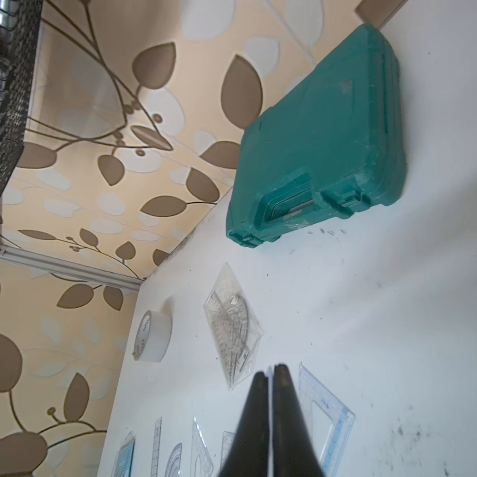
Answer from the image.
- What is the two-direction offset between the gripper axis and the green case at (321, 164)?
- 5.3 centimetres right, then 2.7 centimetres up
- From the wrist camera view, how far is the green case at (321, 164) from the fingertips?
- 21.2 centimetres
